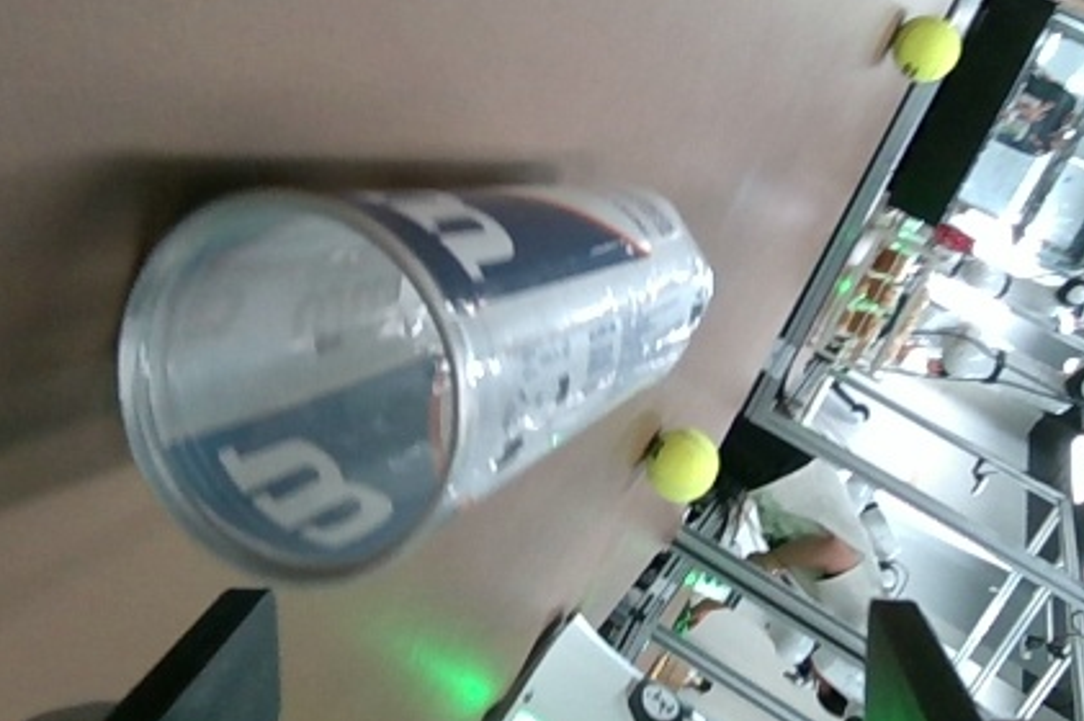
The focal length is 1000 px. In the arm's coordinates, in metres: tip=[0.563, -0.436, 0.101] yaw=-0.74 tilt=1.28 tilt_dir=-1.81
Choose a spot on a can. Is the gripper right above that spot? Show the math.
Can: pixel (346, 366)
Going straight down, the gripper lands at: (93, 339)
Error right in the picture ≈ 0.025 m
Error up in the picture ≈ -0.015 m
Picture right, in the arm's axes = (cos(yaw), sin(yaw)) = (cos(-0.74), sin(-0.74)) = (0.738, -0.674)
Picture up, in the arm's axes = (-sin(yaw), cos(yaw)) = (0.674, 0.738)
Move = error right · picture right + error up · picture up = 0.025 · (0.738, -0.674) + (-0.015) · (0.674, 0.738) = (0.008, -0.028) m
Target = tip + move = (0.563, -0.436) + (0.008, -0.028) = (0.571, -0.464) m
Distance to move = √(0.008² + (-0.028)²) = 0.029 m
Lined up (within 0.02 m)? 0.029 ≥ 0.02, so no
